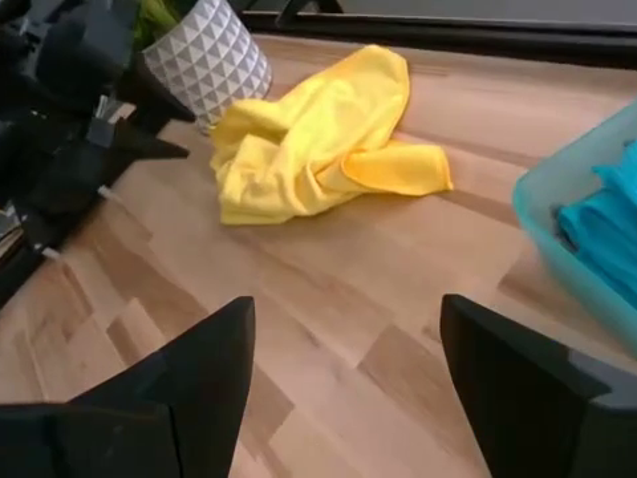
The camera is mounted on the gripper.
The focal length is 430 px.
I want to know how far the point at (33, 244) is from the camera. Measure in mm. Use a full sentence.
Answer: The camera sees the point at (33, 244) at a depth of 553 mm.
I want to know how far the point at (596, 84) is from the camera. Measure in mm. Use a full sentence.
Answer: The camera sees the point at (596, 84) at a depth of 307 mm.
I want to know how far the point at (418, 414) is from the camera. Measure in mm. Use a full sentence.
Answer: The camera sees the point at (418, 414) at a depth of 248 mm.
I want to know how far the point at (206, 125) is from the camera. Measure in mm. Use a full sentence.
Answer: The camera sees the point at (206, 125) at a depth of 507 mm.
I want to know how far the point at (562, 388) is from the camera. Measure in mm. Use a full sentence.
Answer: The camera sees the point at (562, 388) at a depth of 62 mm.
I want to know how far the point at (382, 409) is from the camera. Measure in mm. Use a full sentence.
Answer: The camera sees the point at (382, 409) at a depth of 258 mm.
